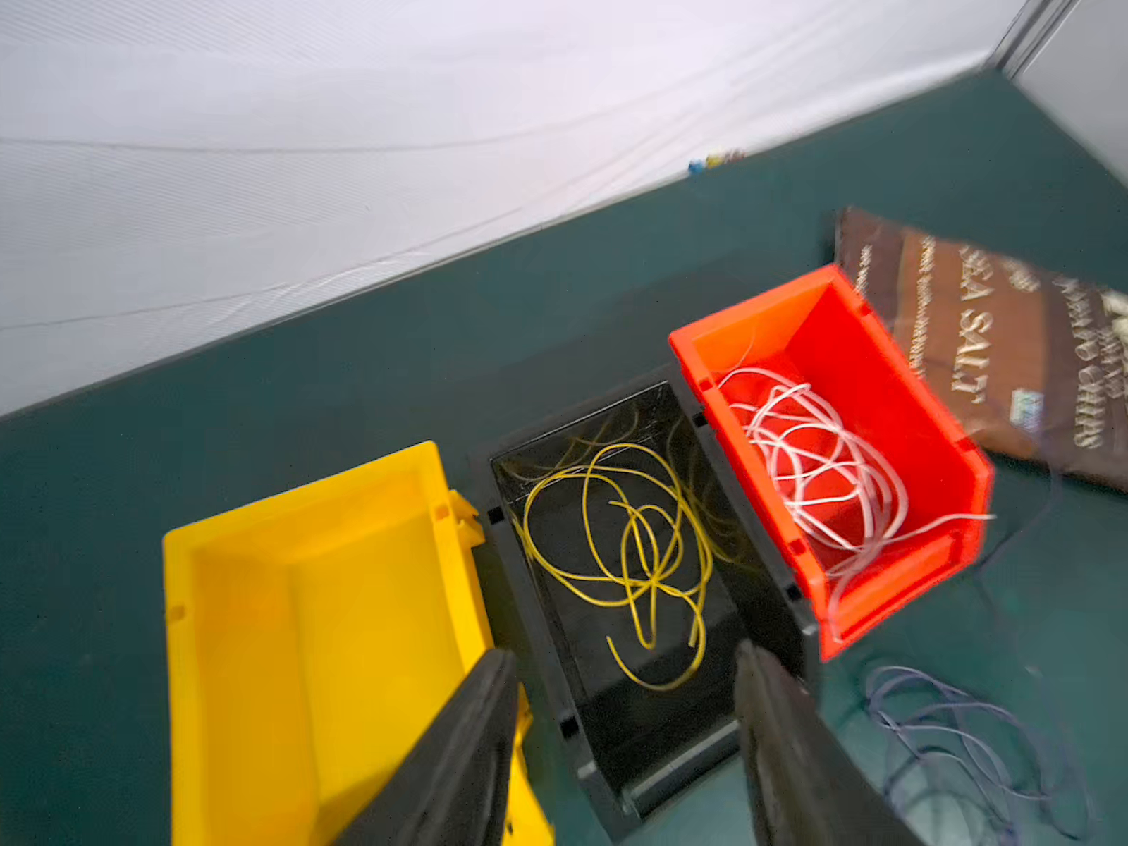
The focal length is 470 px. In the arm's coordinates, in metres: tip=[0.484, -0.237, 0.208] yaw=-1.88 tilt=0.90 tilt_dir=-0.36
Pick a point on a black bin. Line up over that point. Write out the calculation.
Black bin: at (646, 738)
Where the gripper would land: (605, 654)
Gap right in the image ≈ 0.023 m
Gap up in the image ≈ -0.038 m
Image right, in the arm's axes = (cos(yaw), sin(yaw)) = (cos(-1.88), sin(-1.88)) = (-0.304, -0.953)
Image up, in the arm's axes = (-sin(yaw), cos(yaw)) = (0.953, -0.304)
Move = gap right × image right + gap up × image up = 0.023 × (-0.304, -0.953) + (-0.038) × (0.953, -0.304) = (-0.043, -0.010) m
New position = tip + move = (0.484, -0.237) + (-0.043, -0.010) = (0.441, -0.247) m
Length of the move = √((-0.043)² + (-0.010)²) = 0.044 m
Already lined up (within 0.02 m)? 0.044 ≥ 0.02, so no
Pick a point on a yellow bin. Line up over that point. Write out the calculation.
Yellow bin: at (326, 627)
Where the gripper would land: (605, 654)
Gap right in the image ≈ -0.156 m
Gap up in the image ≈ 0.013 m
Image right, in the arm's axes = (cos(yaw), sin(yaw)) = (cos(-1.88), sin(-1.88)) = (-0.304, -0.953)
Image up, in the arm's axes = (-sin(yaw), cos(yaw)) = (0.953, -0.304)
Move = gap right × image right + gap up × image up = -0.156 × (-0.304, -0.953) + 0.013 × (0.953, -0.304) = (0.060, 0.145) m
New position = tip + move = (0.484, -0.237) + (0.060, 0.145) = (0.544, -0.092) m
Length of the move = √(0.060² + 0.145²) = 0.157 m
Already lined up (within 0.02 m)? 0.157 ≥ 0.02, so no
